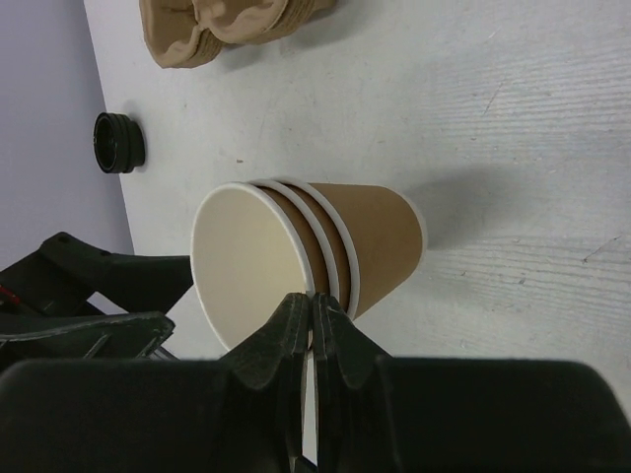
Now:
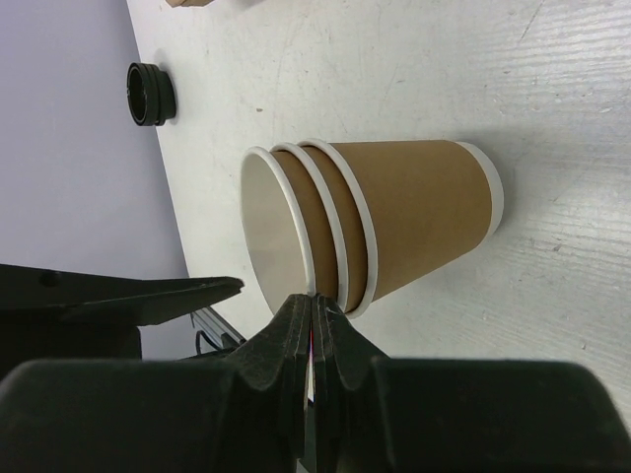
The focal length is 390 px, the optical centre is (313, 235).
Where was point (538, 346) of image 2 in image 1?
hidden
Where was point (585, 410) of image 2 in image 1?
on the gripper
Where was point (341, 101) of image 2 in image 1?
[324, 157]
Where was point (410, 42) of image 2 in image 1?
[390, 111]
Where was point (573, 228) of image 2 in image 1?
[534, 264]
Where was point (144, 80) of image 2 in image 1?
[114, 129]
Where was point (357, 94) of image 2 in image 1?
[340, 150]
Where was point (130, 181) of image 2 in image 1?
[88, 228]
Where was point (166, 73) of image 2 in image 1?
[136, 123]
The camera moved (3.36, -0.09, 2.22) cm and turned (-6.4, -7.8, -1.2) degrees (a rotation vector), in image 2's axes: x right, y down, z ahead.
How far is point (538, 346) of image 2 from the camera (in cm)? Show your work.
In image 1: hidden, so can't triangulate
Depth ≈ 21.4 cm
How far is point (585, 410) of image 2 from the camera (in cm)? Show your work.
In image 1: it moves with the camera, so can't triangulate
Depth ≈ 3.0 cm
